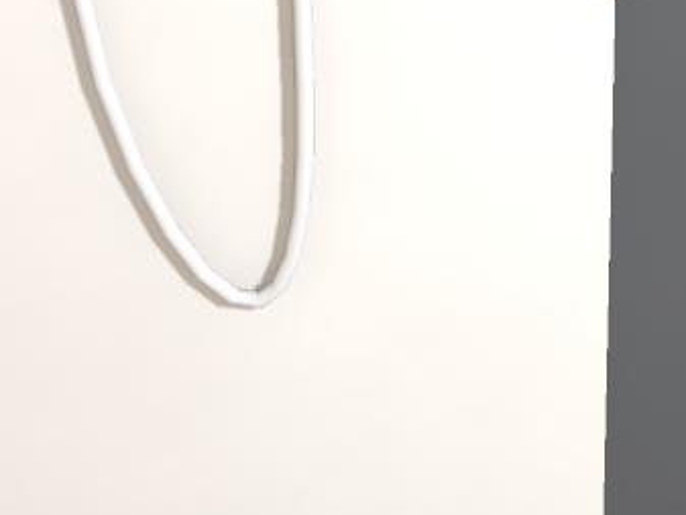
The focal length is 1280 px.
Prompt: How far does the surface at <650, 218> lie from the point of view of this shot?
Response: Approx. 336 millimetres

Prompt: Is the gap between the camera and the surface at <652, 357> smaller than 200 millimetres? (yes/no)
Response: No

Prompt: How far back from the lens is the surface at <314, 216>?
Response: Approx. 340 millimetres

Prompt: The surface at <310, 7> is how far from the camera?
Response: Approx. 311 millimetres

